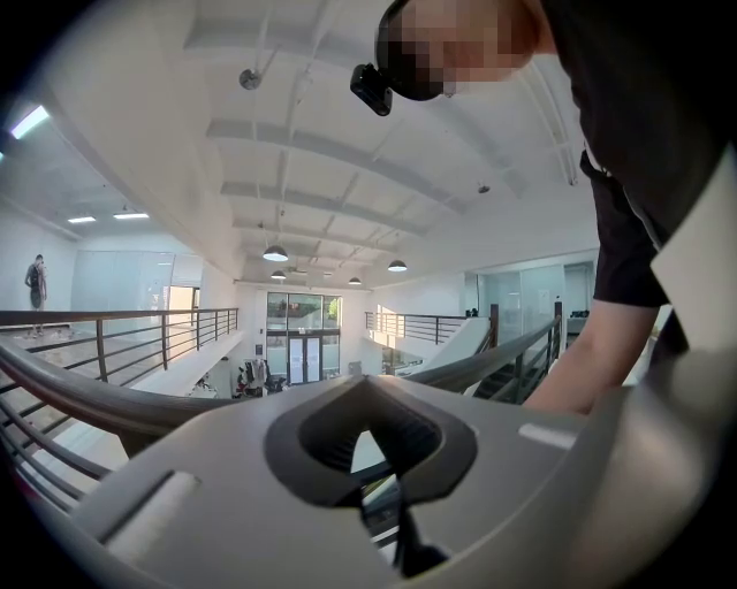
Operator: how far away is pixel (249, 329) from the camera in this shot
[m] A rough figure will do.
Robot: 6.11 metres
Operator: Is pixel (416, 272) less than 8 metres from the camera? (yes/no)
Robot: yes
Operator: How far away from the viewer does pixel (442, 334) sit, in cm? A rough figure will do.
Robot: 459 centimetres
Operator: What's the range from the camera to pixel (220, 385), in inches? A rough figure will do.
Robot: 198 inches
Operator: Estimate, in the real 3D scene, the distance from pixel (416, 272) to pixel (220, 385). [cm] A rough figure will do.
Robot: 822 centimetres
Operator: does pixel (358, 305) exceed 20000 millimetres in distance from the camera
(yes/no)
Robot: no
